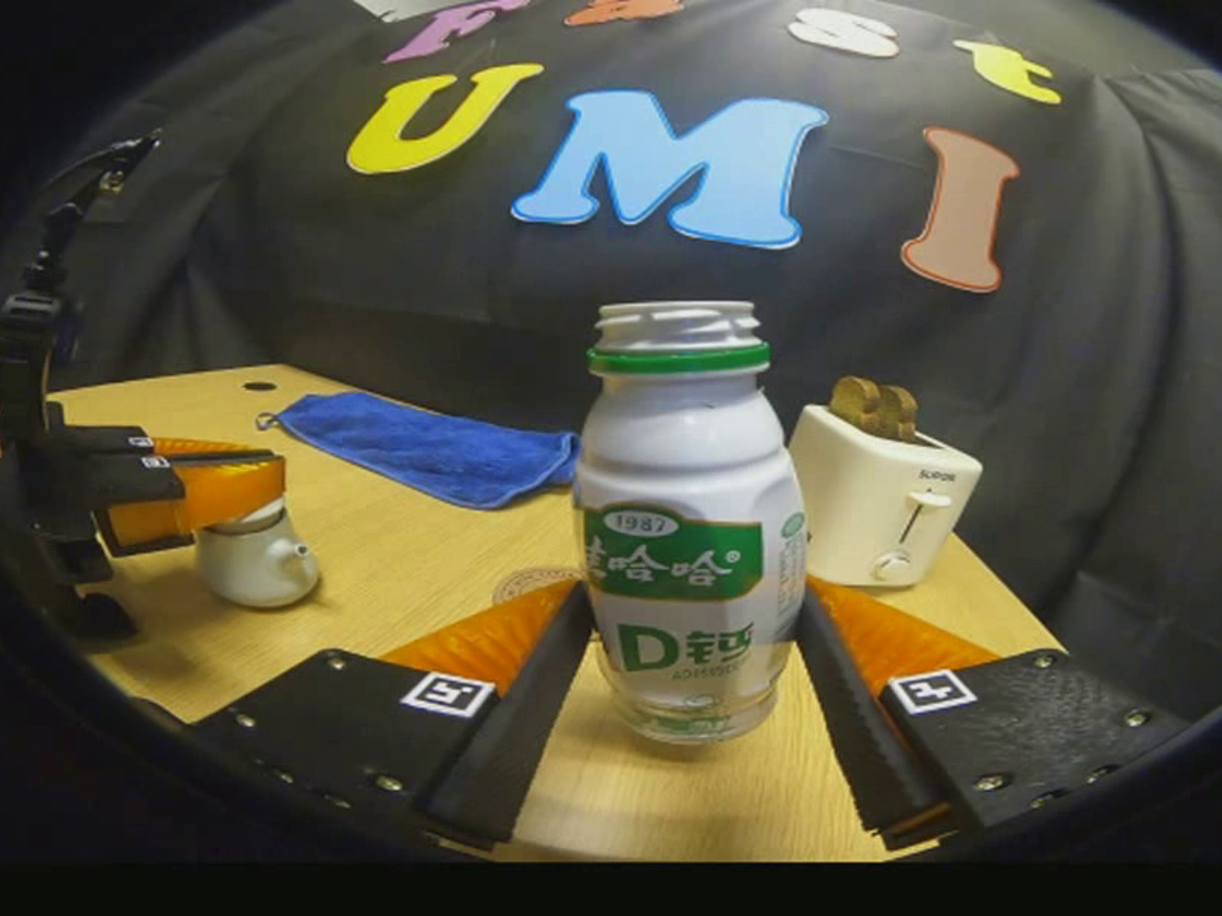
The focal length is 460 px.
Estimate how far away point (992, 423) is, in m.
0.47
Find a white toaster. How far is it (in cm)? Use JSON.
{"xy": [889, 488], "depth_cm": 30.6}
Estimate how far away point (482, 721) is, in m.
0.06
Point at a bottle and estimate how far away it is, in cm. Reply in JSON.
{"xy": [688, 485], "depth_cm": 9.6}
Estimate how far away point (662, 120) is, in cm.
42.1
